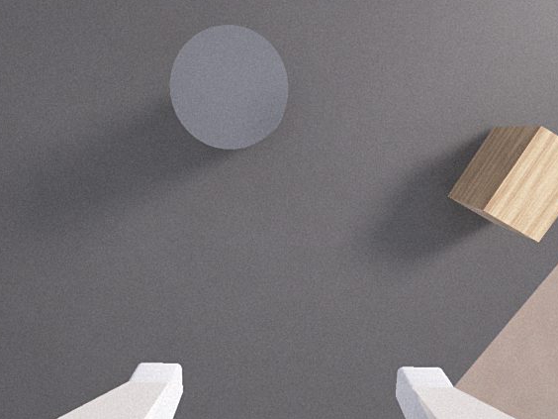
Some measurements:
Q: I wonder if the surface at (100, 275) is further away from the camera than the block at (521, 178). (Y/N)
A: Y.
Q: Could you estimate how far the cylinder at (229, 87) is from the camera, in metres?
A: Approximately 0.133 m.
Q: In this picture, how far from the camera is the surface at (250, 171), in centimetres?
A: Approximately 21.6 cm.
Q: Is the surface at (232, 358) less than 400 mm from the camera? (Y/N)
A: Y.
